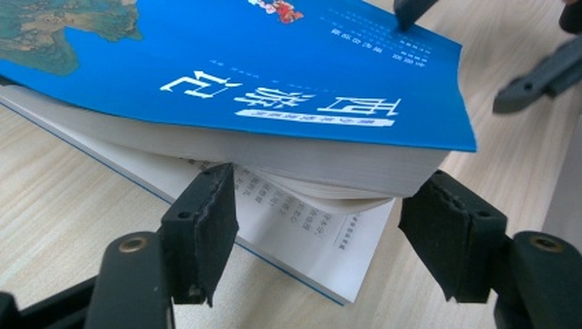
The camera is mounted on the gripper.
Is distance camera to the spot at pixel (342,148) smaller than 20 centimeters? yes
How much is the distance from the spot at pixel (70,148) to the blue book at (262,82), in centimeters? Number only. 12.0
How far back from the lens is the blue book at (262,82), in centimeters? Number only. 13.2
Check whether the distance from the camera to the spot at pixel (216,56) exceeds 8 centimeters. yes
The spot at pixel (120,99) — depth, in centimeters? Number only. 11.8
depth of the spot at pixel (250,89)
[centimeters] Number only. 12.1
